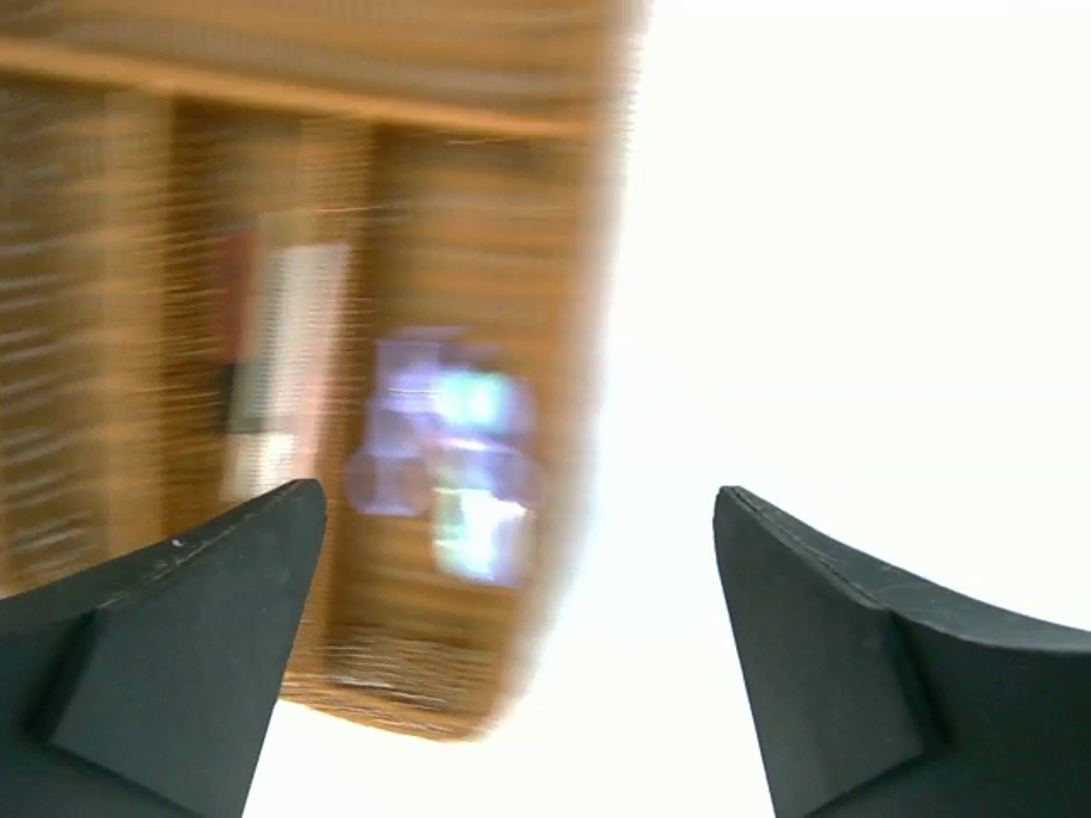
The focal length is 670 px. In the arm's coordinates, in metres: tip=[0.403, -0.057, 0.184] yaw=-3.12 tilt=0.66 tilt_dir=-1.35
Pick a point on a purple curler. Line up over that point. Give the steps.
Purple curler: pixel (445, 445)
Going straight down, the gripper lands at: (585, 372)
Offset right in the picture: about -0.064 m
Offset up in the picture: about -0.035 m
Picture right, in the arm's axes = (cos(yaw), sin(yaw)) = (cos(-3.12), sin(-3.12)) = (-1.000, -0.022)
Picture up, in the arm's axes = (-sin(yaw), cos(yaw)) = (0.022, -1.000)
Move = offset right * picture right + offset up * picture up = -0.064 * (-1.000, -0.022) + (-0.035) * (0.022, -1.000) = (0.063, 0.036) m
New position = tip + move = (0.403, -0.057) + (0.063, 0.036) = (0.466, -0.021) m
Distance to move = sqrt(0.063^2 + 0.036^2) = 0.073 m
Lined up already (within 0.02 m)? 0.073 >= 0.02, so no
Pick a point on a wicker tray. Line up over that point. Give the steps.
Wicker tray: pixel (188, 222)
Going straight down, the gripper lands at: (585, 372)
Offset right in the picture: about -0.179 m
Offset up in the picture: about 0.068 m
Picture right, in the arm's axes = (cos(yaw), sin(yaw)) = (cos(-3.12), sin(-3.12)) = (-1.000, -0.022)
Picture up, in the arm's axes = (-sin(yaw), cos(yaw)) = (0.022, -1.000)
Move = offset right * picture right + offset up * picture up = -0.179 * (-1.000, -0.022) + 0.068 * (0.022, -1.000) = (0.180, -0.064) m
New position = tip + move = (0.403, -0.057) + (0.180, -0.064) = (0.583, -0.121) m
Distance to move = sqrt(0.180^2 + (-0.064)^2) = 0.191 m
Lined up already (within 0.02 m)? 0.191 >= 0.02, so no
